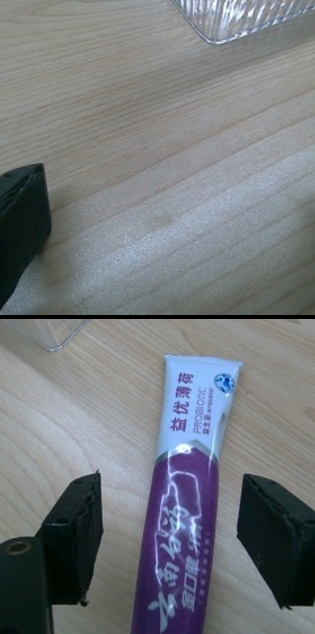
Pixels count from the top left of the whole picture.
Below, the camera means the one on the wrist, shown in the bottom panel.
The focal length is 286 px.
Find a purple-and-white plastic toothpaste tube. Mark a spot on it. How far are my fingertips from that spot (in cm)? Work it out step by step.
Where the fingertips would meet: at (168, 493), depth ~ 11.2 cm
Purple-and-white plastic toothpaste tube: at (184, 516), depth ~ 13.2 cm
Forward = object depth - fingertip depth = 13.2 - 11.2 = 2.0 cm
Right of the fingertips ~ 0.9 cm
Down from the fingertips ~ 1.2 cm
Total distance = sqrt(forward**2 + right**2 + down**2) = sqrt(2.0**2 + 0.9**2 + 1.2**2) = 2.5 cm
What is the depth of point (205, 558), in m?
0.128
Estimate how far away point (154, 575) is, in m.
0.124
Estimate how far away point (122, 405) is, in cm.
17.2
